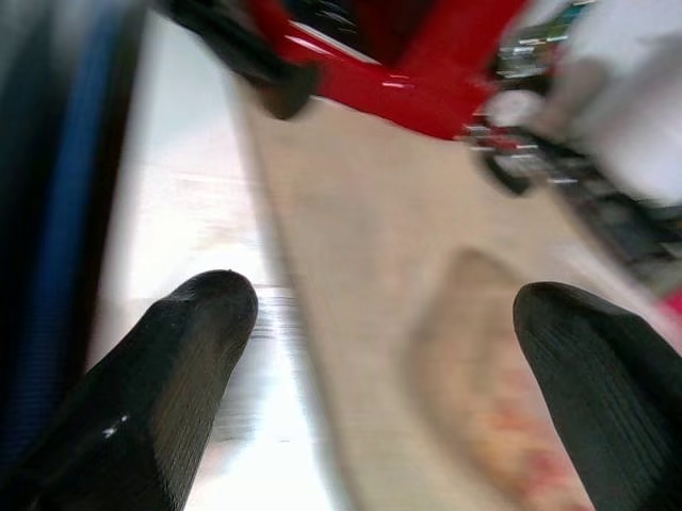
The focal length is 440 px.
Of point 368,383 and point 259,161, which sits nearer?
point 368,383

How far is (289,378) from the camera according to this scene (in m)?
0.192

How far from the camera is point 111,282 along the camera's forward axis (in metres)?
0.189

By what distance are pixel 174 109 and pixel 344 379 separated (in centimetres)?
20.5

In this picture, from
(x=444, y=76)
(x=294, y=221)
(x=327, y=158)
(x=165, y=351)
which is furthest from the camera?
(x=444, y=76)

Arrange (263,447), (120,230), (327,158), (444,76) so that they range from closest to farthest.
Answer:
(263,447)
(120,230)
(327,158)
(444,76)

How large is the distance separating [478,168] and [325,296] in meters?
0.313

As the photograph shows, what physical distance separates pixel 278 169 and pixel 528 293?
0.221m

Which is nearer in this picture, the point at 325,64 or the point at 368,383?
the point at 368,383

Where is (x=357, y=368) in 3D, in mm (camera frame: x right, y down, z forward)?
(7, 56, 213)

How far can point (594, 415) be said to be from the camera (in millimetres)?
72

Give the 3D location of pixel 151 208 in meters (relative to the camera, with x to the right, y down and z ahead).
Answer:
(-0.097, -0.024, 0.218)

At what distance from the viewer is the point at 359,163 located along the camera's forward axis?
0.351 meters

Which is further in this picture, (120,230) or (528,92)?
(528,92)

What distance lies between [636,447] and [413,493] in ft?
0.473

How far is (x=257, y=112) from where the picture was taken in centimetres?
32.4

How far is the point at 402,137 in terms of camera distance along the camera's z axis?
0.425 meters

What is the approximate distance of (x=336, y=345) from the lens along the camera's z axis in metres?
0.216

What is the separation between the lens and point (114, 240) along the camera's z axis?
0.666ft

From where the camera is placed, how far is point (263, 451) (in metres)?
0.166

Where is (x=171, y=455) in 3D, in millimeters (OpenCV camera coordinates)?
(-26, 30, 64)

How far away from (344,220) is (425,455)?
15.1cm

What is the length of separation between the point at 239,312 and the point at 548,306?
6.5 cm
